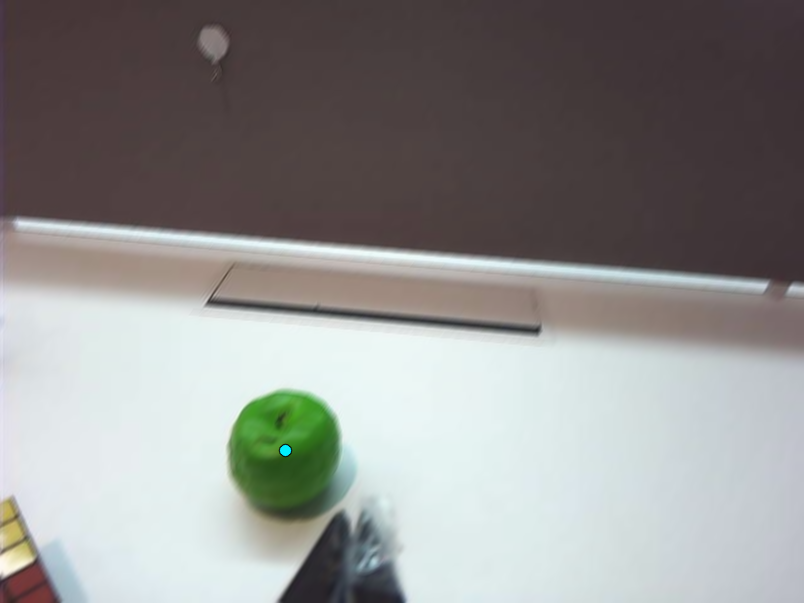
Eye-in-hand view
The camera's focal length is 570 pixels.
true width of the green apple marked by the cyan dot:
7.7 cm
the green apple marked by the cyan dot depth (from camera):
38.0 cm
